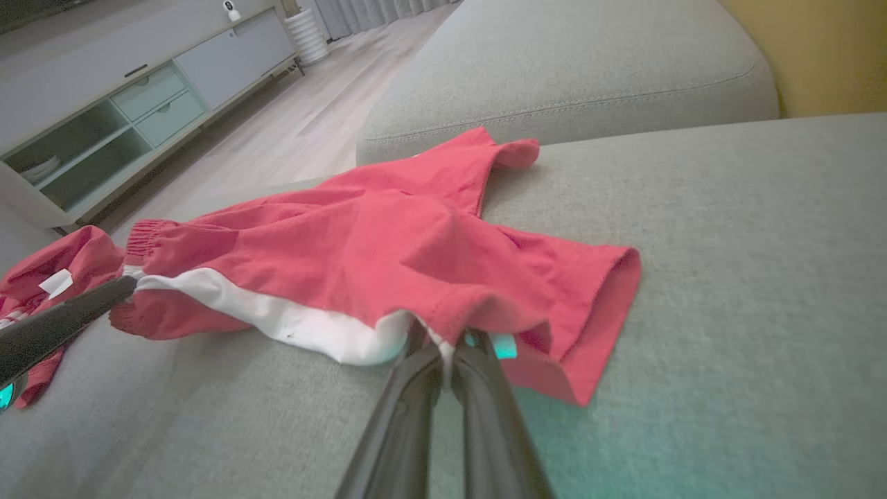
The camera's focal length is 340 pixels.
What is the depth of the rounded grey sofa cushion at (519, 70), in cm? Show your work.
Actual size: about 49.8 cm
Opposite edges: (390, 84), (754, 45)
Size in pixels = sqrt((754 - 390)^2 + (84 - 45)^2) = 366 px
Depth = focal length * actual size / size in pixels = 340 * 49.8 / 366 = 46.3 cm
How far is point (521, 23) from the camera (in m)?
0.553
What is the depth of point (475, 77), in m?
0.475
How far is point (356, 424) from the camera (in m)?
0.152
